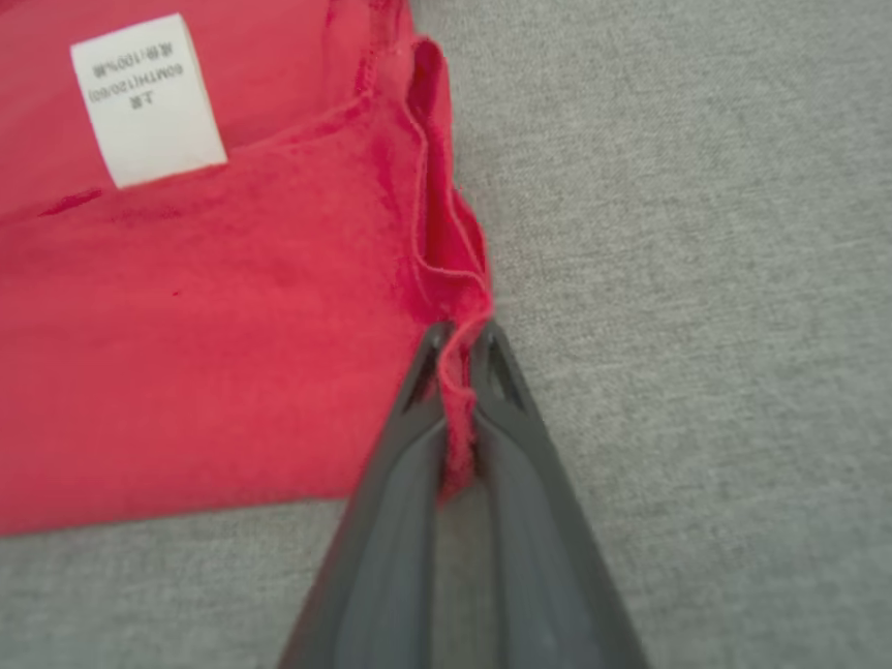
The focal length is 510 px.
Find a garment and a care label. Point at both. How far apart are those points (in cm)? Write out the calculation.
Garment: pixel (87, 352), depth: about 10.6 cm
Care label: pixel (137, 67), depth: about 10.9 cm
Offset across the image: about 6.2 cm
Depth offset = 10.9 - 10.6 = 0.3 cm
Straight-line distance = sqrt(offset across the image^2 + depth offset^2) = sqrt(6.2^2 + 0.3^2) = 6.2 cm
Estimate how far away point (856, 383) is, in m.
0.09
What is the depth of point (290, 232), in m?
0.11
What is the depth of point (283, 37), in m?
0.15
